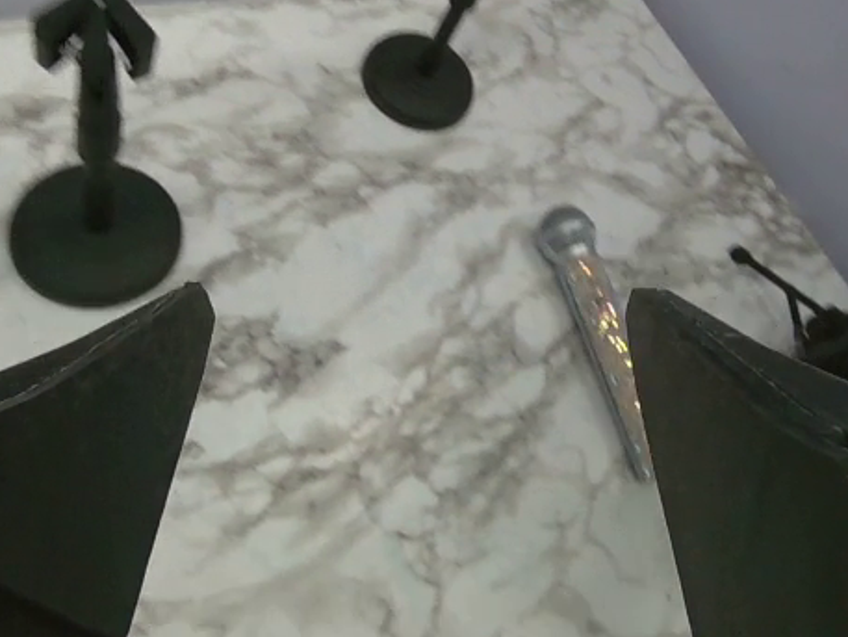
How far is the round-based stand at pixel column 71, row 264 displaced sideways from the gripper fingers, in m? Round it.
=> left 0.24 m
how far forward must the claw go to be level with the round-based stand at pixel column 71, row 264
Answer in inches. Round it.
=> 8 in
